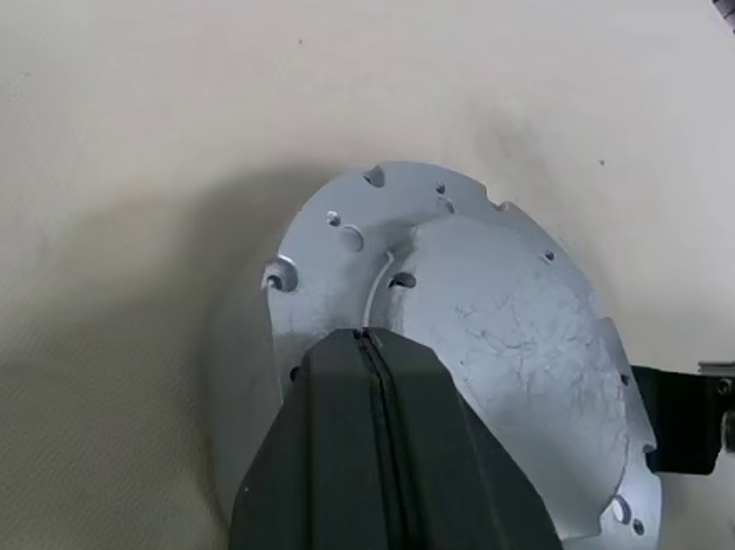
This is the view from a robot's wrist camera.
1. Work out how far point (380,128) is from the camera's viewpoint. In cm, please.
19.1 centimetres
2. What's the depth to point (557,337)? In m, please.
0.132 metres
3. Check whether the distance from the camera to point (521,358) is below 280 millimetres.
yes
